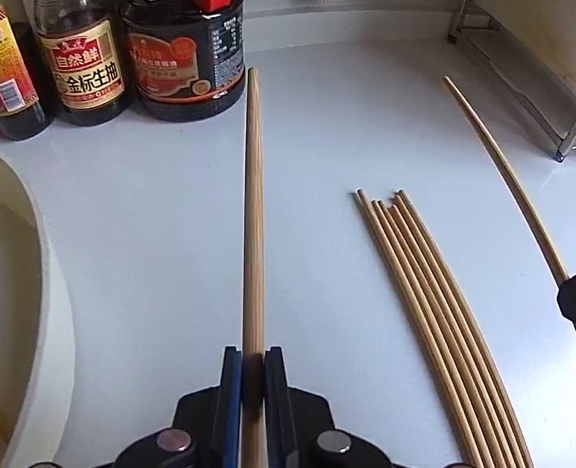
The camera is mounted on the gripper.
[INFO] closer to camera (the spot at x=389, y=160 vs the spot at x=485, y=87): The spot at x=389, y=160.
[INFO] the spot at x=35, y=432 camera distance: 14.1 centimeters.
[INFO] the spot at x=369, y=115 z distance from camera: 36.8 centimeters.
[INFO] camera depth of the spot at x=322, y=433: 7.8 centimeters.
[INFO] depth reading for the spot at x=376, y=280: 27.5 centimeters.
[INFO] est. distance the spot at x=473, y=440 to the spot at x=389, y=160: 22.4 centimeters.
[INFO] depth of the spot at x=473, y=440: 21.5 centimeters.
